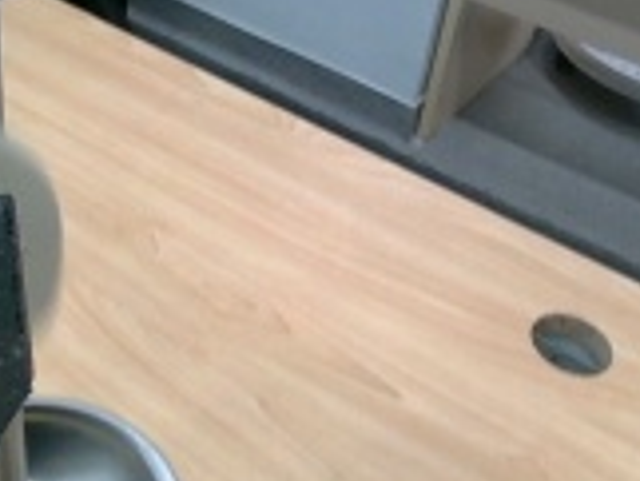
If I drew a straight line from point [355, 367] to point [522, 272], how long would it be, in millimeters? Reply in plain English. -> ~148 mm
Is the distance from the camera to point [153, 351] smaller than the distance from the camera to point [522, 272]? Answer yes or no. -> yes
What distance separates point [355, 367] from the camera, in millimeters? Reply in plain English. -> Maybe 479 mm.
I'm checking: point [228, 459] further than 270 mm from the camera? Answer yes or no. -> yes
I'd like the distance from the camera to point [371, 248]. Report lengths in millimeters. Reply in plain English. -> It's roughly 558 mm from the lens.
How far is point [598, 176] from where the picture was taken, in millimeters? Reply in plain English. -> Depth: 1756 mm.
